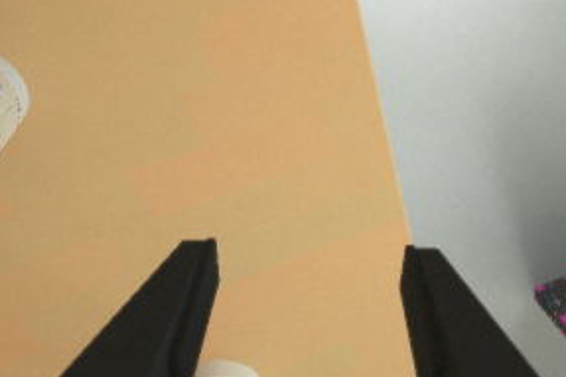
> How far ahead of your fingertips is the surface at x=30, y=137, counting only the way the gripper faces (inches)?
6.3 in
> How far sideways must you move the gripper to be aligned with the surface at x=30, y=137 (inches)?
left by 6.7 in
